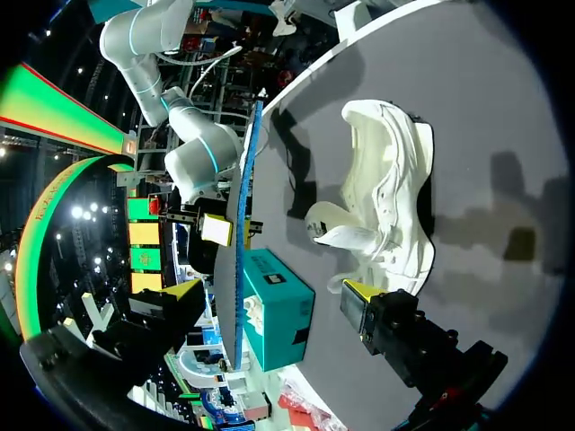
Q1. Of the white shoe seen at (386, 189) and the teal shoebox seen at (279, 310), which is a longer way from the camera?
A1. teal shoebox

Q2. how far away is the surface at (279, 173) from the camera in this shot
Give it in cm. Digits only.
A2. 66

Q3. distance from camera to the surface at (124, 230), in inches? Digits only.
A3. 210

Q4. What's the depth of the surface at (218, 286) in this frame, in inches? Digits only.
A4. 7

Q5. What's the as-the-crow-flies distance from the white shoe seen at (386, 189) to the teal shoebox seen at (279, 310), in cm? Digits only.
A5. 38

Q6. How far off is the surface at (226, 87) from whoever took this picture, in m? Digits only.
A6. 1.98

